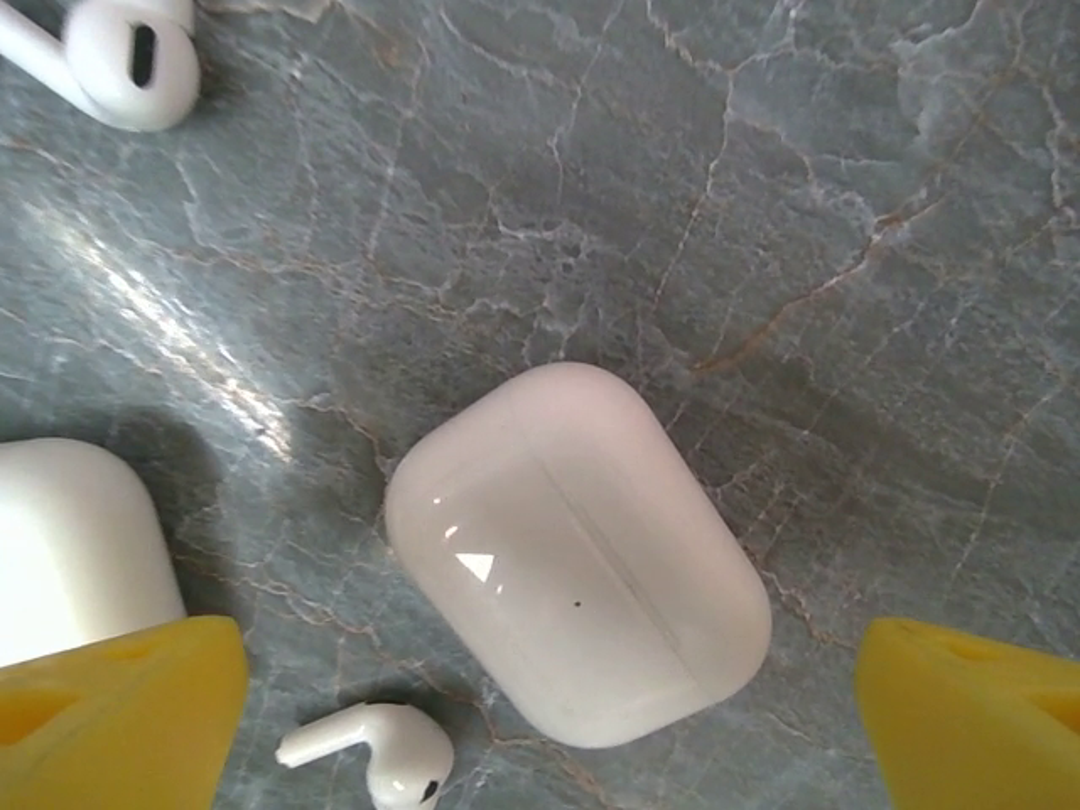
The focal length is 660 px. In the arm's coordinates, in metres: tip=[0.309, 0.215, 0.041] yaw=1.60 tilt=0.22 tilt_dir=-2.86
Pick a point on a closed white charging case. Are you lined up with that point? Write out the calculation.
Closed white charging case: pixel (574, 557)
Where the gripper would land: (550, 638)
Offset right in the image ≈ 0.003 m
Offset up in the image ≈ 0.013 m
Image right, in the arm's axes = (cos(yaw), sin(yaw)) = (cos(1.60), sin(1.60)) = (-0.029, 1.000)
Image up, in the arm's axes = (-sin(yaw), cos(yaw)) = (-1.000, -0.029)
Move = offset right × image right + offset up × image up = 0.003 × (-0.029, 1.000) + 0.013 × (-1.000, -0.029) = (-0.013, 0.003) m
Goal = tip + move = (0.309, 0.215) + (-0.013, 0.003) = (0.296, 0.218) m
Length of the move = √((-0.013)² + 0.003²) = 0.013 m
Lined up (within 0.02 m)? 0.013 < 0.02, so yes
